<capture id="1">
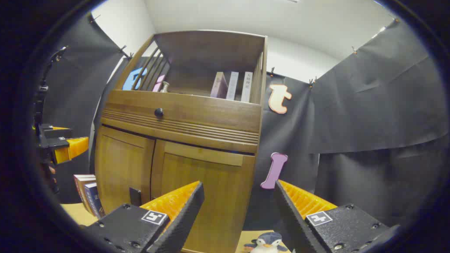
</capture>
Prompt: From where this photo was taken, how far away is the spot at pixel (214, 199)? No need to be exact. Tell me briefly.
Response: 13in or so.

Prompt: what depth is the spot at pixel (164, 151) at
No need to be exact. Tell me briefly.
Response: 14in from the camera.

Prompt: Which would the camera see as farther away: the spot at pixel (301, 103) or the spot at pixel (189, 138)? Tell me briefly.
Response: Probably the spot at pixel (301, 103).

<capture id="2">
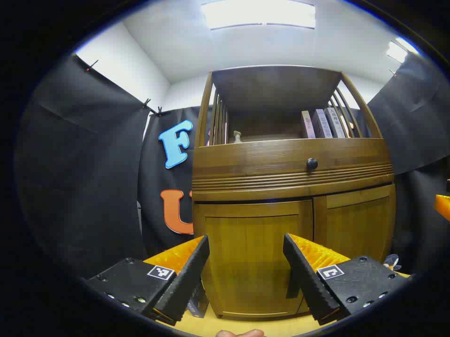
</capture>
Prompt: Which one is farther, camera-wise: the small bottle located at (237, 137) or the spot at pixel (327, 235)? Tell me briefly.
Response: Farther: the small bottle located at (237, 137)

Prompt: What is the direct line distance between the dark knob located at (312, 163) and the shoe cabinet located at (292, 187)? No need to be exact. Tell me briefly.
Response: Approximately 3in.

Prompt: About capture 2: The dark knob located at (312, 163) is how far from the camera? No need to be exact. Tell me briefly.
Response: Estimated at 10in.

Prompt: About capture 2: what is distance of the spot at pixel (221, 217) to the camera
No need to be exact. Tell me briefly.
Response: Depth: 12in.

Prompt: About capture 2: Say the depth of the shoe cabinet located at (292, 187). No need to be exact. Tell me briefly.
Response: Around 11in.

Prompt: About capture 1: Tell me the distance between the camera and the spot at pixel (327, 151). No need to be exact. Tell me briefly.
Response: 28in.

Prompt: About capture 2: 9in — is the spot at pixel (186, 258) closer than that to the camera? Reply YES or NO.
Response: YES

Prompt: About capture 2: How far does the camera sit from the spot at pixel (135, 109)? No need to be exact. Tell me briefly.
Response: It's about 32in away.

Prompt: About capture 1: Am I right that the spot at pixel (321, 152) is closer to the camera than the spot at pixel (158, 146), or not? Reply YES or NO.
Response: NO

